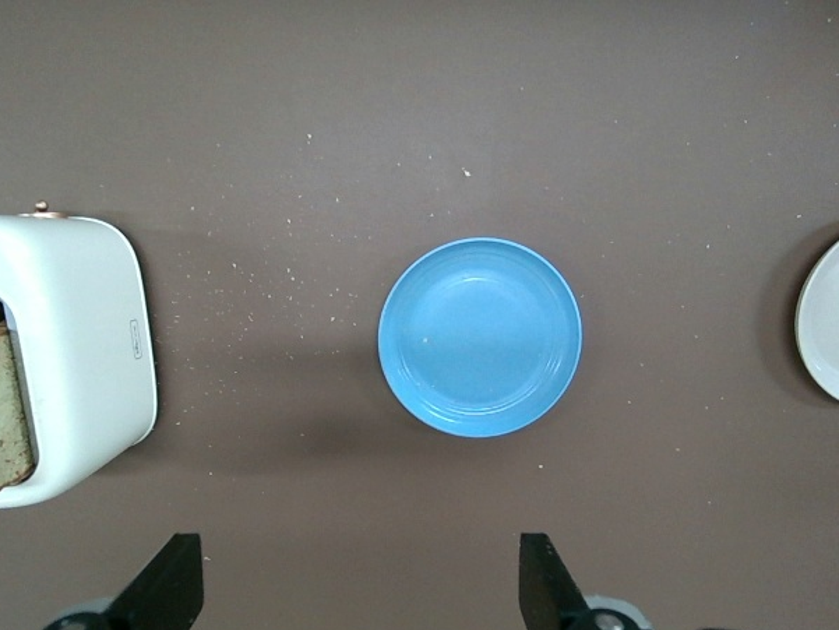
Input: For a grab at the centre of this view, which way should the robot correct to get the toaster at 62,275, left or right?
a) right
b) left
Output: b
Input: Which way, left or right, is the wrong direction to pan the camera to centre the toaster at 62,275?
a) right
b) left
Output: a
